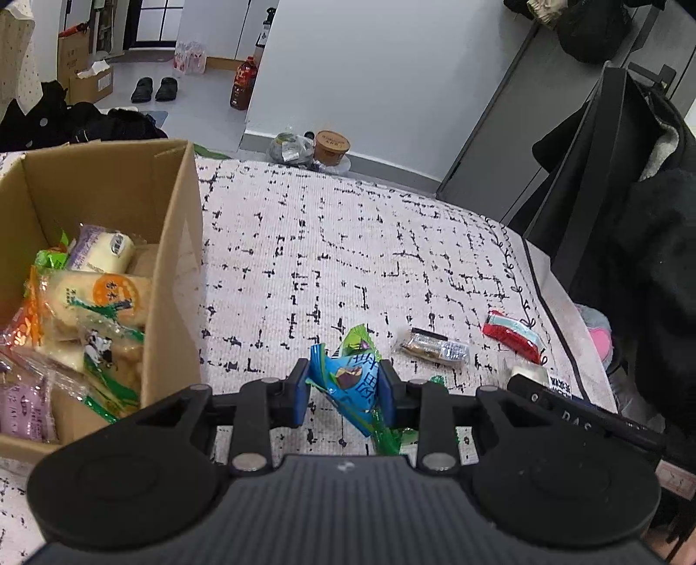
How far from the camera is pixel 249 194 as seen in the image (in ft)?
1.009

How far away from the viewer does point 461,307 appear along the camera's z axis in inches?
11.81

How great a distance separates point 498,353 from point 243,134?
127.1 centimetres

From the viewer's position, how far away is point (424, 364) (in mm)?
254

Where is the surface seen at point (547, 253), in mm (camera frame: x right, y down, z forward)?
(297, -54, 407)

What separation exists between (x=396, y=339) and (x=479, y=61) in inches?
50.78

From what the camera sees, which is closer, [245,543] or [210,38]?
[245,543]

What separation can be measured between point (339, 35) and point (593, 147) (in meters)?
1.025

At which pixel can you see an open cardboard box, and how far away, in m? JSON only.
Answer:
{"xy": [173, 261], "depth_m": 0.140}

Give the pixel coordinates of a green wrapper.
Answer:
(387, 437)

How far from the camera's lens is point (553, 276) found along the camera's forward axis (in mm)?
347

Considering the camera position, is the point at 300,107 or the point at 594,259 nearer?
the point at 594,259

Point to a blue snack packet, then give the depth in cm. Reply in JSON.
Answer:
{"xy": [350, 376], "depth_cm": 13.7}

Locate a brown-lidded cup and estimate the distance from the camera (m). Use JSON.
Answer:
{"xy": [331, 146], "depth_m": 1.122}

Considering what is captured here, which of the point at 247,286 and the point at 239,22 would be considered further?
the point at 239,22

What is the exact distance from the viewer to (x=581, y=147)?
0.338 meters

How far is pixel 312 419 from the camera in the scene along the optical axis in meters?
0.201

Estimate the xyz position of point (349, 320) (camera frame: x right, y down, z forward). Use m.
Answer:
(0.003, 0.023, 0.257)

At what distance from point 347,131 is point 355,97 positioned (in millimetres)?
156

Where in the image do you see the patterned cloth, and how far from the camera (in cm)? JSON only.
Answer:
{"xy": [330, 244], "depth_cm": 30.0}

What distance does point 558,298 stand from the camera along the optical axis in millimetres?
333

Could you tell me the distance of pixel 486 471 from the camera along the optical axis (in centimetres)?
5.3
